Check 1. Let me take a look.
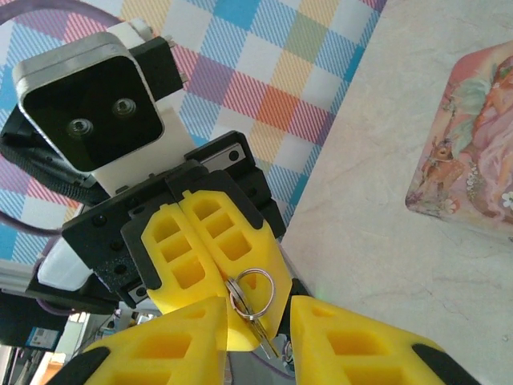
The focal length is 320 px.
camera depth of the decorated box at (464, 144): 12.0 inches
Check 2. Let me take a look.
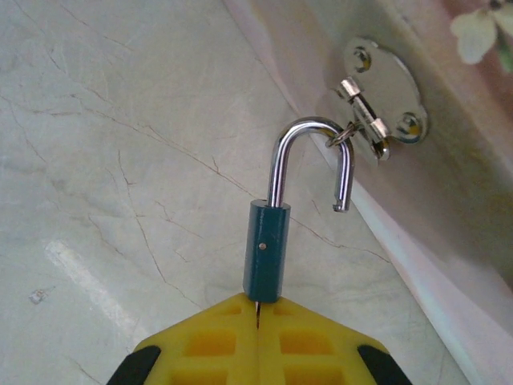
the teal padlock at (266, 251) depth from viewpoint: 3.3 inches
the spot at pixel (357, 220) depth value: 5.2 inches
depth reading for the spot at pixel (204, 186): 5.3 inches
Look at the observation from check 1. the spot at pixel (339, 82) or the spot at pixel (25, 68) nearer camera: the spot at pixel (25, 68)
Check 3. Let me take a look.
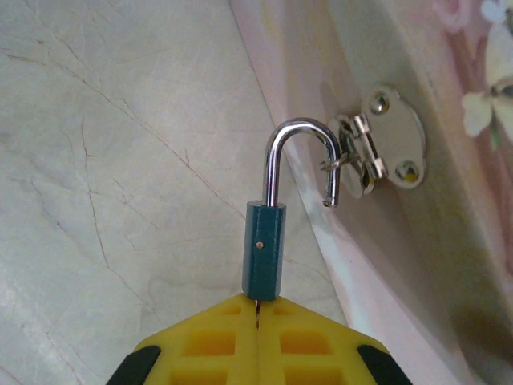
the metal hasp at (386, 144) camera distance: 2.6 inches
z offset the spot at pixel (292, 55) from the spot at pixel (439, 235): 1.4 inches
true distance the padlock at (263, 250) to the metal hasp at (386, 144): 1.6 inches
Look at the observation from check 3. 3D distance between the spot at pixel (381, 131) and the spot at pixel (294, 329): 1.9 inches
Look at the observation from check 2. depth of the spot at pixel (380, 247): 5.1 inches
